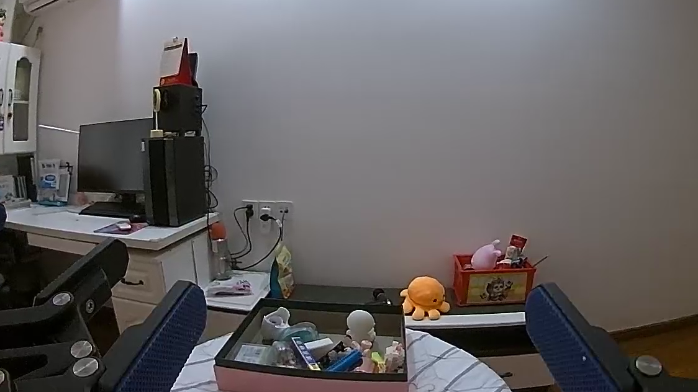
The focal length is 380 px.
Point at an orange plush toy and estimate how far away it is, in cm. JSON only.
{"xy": [424, 295], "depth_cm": 137.7}
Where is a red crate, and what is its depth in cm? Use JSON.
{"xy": [492, 286], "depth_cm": 143.5}
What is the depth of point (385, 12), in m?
1.59
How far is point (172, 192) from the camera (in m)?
1.38
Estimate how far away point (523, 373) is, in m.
1.27
